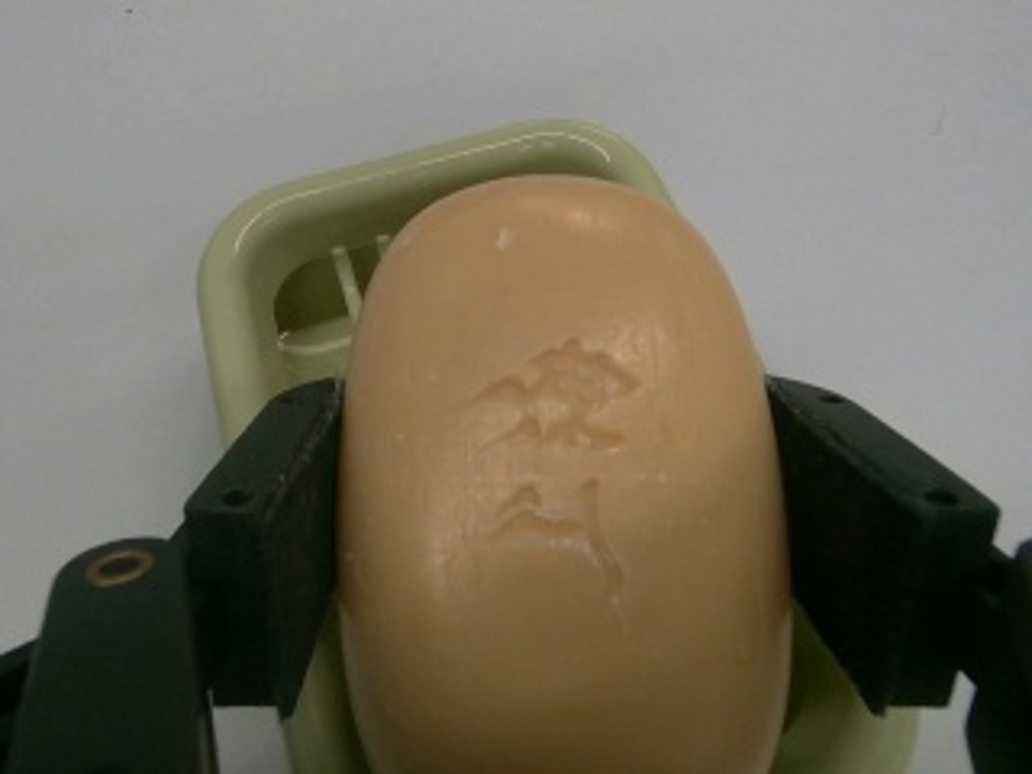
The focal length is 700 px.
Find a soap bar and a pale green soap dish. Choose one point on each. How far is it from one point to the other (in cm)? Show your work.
Soap bar: pixel (565, 585), depth ≈ 7.2 cm
Pale green soap dish: pixel (298, 243), depth ≈ 12.7 cm
Offset in the image plane ≈ 6.3 cm
Depth offset = 12.7 - 7.2 = 5.5 cm
Distance = √(offset in the image plane² + depth offset²) = √(6.3² + 5.5²) = 8.4 cm
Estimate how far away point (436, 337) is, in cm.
8.3
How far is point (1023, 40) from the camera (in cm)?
18.2
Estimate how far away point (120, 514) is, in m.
0.135
